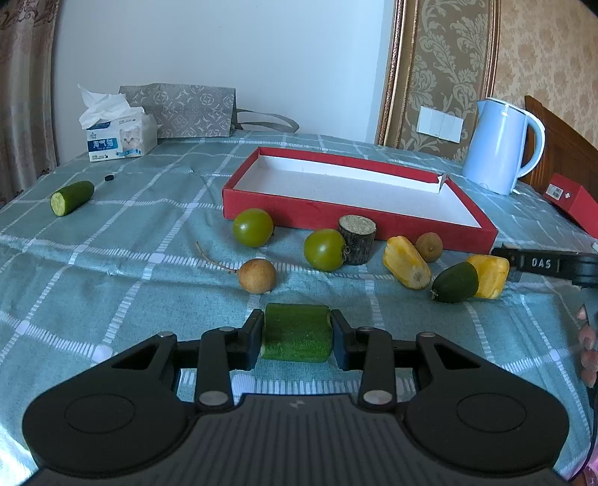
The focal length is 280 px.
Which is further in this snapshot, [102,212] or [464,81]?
[464,81]

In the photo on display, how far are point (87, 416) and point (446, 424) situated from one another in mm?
81

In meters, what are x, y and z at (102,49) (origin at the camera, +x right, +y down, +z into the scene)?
(-0.703, -0.721, 0.625)

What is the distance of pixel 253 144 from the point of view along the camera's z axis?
1.849ft

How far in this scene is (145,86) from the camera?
49.9 cm

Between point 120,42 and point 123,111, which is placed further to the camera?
point 120,42

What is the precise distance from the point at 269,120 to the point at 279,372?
0.704 m

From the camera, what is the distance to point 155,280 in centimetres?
19.7

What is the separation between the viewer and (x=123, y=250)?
0.221 metres

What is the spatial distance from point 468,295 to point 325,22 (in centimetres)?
88.0

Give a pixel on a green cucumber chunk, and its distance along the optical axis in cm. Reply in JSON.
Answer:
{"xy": [297, 335], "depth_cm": 13.7}

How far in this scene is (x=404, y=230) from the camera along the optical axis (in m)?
0.272

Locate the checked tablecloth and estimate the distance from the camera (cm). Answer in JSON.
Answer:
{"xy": [131, 269], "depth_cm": 20.2}

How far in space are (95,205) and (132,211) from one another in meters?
0.069

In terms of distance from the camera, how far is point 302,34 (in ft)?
2.243

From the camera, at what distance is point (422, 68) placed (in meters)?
0.671

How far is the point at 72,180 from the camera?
0.349 meters

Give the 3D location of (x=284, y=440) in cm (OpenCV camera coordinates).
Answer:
(-0.2, 3.8, 4.6)

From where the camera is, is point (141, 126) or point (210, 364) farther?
point (141, 126)
